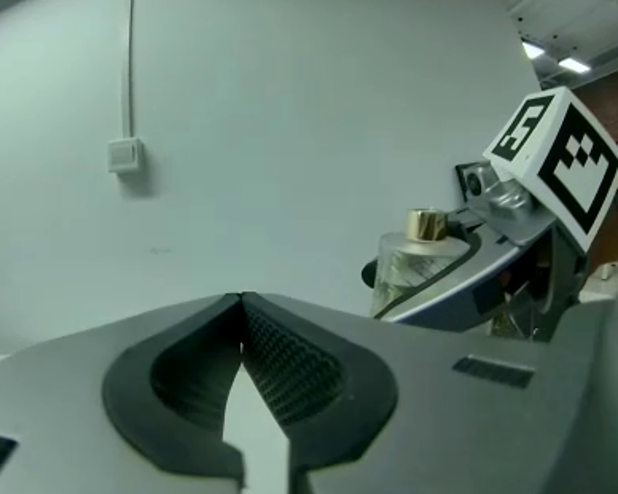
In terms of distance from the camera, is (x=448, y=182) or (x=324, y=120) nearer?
(x=324, y=120)

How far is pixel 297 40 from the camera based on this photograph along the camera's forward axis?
1.851ft

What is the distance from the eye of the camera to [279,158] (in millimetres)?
608

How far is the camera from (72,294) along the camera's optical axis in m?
0.506

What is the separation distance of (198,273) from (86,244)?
0.338m

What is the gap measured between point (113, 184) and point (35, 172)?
0.300 m

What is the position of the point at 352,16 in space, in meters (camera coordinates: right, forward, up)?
(0.207, 0.604, 0.756)

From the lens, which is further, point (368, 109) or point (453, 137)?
point (453, 137)

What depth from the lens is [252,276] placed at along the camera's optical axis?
64.2 cm

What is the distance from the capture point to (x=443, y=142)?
29.95 inches

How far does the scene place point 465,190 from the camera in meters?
0.786

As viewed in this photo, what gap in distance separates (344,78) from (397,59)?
240 millimetres

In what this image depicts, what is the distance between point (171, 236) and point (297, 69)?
603 mm

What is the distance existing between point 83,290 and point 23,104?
673mm

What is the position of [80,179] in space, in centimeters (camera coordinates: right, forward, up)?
(-62.7, 45.6, 15.5)

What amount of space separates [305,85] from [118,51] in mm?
599

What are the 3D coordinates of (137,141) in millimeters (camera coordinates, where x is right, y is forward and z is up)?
(-428, 462, 255)

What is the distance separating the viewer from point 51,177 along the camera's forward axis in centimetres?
42.4

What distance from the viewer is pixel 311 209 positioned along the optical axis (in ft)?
2.153

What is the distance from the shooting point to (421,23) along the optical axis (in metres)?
0.688

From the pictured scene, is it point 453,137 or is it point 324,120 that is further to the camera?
point 453,137
